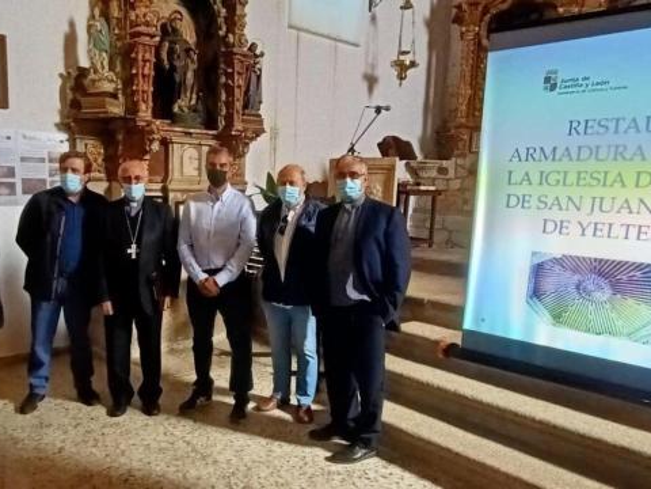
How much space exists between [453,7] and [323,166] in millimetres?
2480

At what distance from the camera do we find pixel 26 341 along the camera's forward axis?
11.6 ft

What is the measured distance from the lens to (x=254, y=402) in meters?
2.99

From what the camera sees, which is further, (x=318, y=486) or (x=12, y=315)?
(x=12, y=315)

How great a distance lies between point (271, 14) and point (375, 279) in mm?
3234

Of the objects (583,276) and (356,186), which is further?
(356,186)

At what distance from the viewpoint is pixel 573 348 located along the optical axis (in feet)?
4.89

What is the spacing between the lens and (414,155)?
5.87 meters

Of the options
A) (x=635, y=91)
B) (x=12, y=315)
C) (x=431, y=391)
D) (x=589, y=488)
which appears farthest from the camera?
(x=12, y=315)

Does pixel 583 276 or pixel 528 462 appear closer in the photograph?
pixel 583 276

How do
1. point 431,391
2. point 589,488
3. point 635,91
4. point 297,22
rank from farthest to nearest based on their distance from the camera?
1. point 297,22
2. point 431,391
3. point 589,488
4. point 635,91

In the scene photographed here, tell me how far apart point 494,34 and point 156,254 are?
1.89 m

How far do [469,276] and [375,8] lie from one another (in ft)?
15.3

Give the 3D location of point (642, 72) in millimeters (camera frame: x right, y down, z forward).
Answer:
(776, -420, 1302)

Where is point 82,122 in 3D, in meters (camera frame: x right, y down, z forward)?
(-1.61, -0.80, 3.51)

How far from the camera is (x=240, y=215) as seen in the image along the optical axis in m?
2.70

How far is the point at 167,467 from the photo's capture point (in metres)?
2.32

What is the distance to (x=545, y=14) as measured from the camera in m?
5.67

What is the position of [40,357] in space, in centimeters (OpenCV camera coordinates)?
(-150, 60, 280)

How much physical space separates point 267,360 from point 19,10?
2.72m

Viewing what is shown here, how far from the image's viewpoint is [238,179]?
4.39 metres

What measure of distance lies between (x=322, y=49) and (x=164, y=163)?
2.09m

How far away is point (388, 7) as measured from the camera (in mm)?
5711
